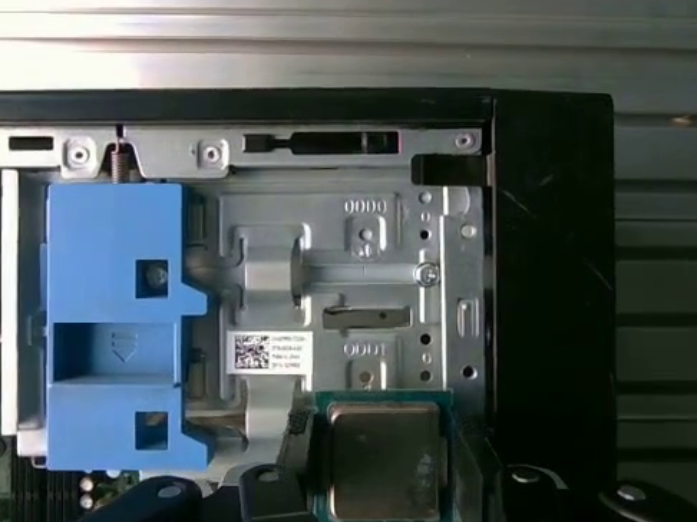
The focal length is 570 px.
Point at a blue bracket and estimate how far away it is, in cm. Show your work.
Position in the image: (122, 301)
Endpoints: (127, 183), (129, 467)
Size in the image = sqrt((129 - 127)^2 + (467 - 183)^2) = 284 px
Physical size ≈ 8.1 cm
Depth = focal length * physical size / size in the image = 570 * 8.1 / 284 = 16.3 cm
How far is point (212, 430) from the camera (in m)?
0.168
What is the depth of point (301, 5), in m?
0.334
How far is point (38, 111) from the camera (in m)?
0.163
